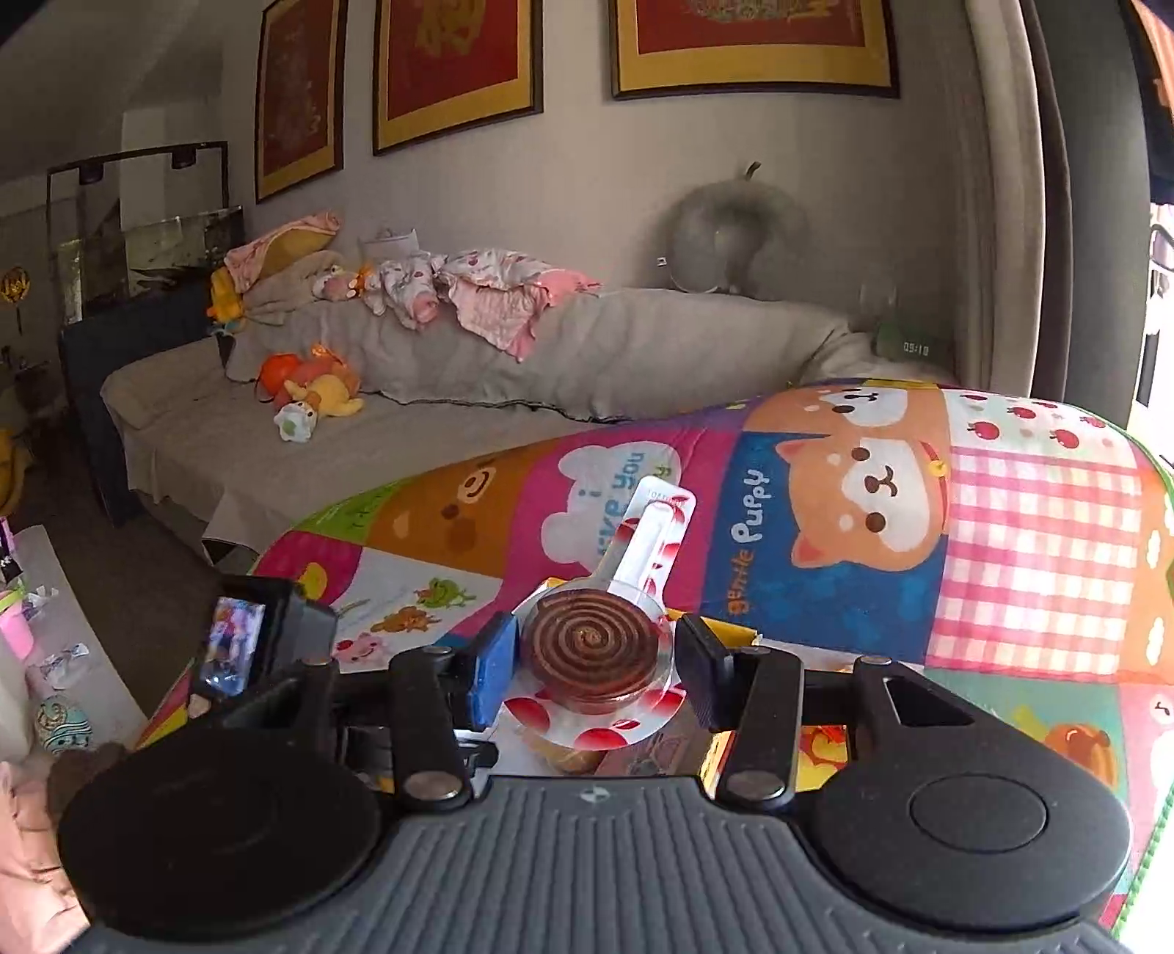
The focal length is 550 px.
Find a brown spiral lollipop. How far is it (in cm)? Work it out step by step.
Pixel: (588, 643)
Endpoints: (526, 648), (657, 655)
Span in pixels = √((657 - 526)² + (655 - 648)²) = 131 px
Real span ≈ 3.2 cm
Distance from the camera = focal length × real span / span in pixels = 550 × 3.2 / 131 = 13.4 cm
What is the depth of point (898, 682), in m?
0.080
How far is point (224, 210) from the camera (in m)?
2.033
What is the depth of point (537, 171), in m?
1.309
